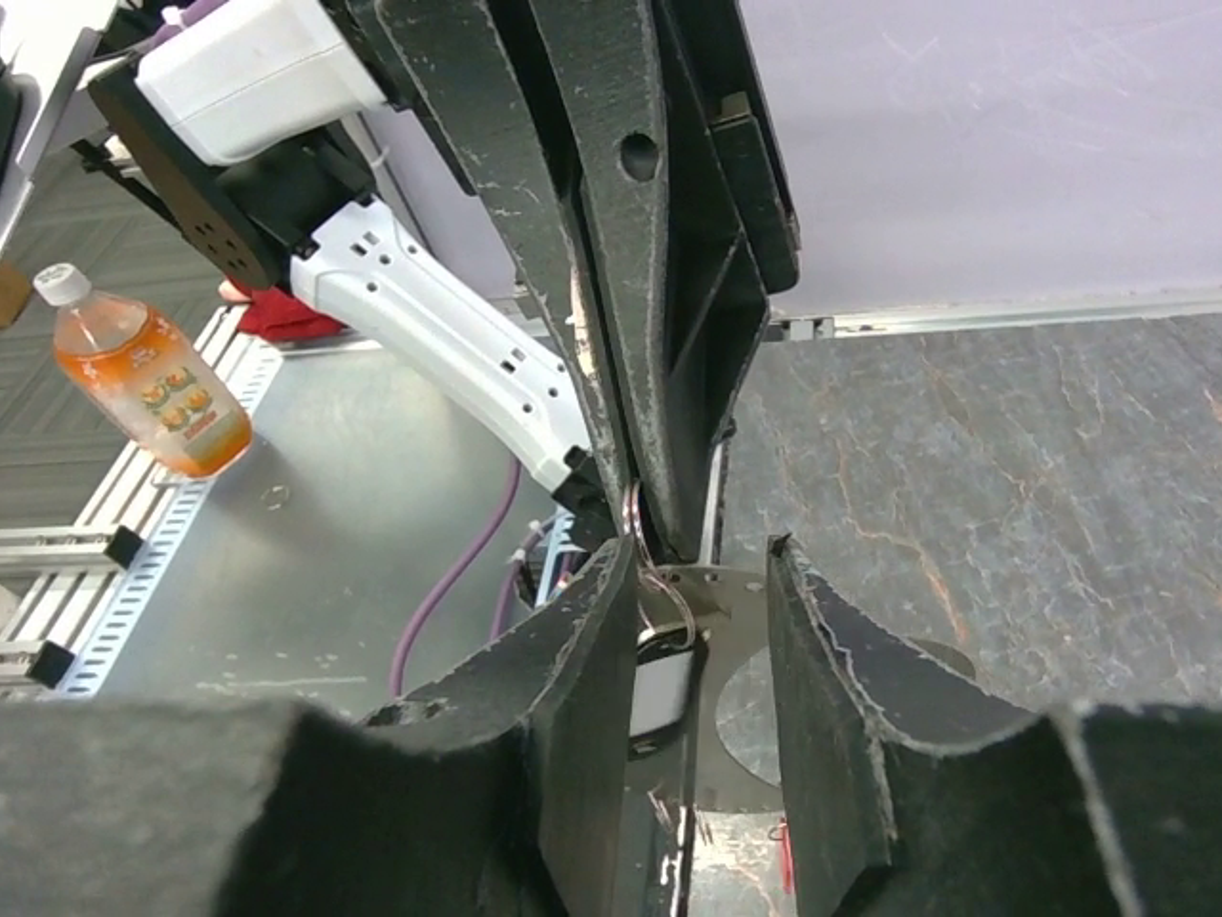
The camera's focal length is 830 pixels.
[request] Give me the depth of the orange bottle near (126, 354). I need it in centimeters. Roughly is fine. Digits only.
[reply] 63
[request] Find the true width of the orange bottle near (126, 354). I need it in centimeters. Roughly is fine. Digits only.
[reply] 9
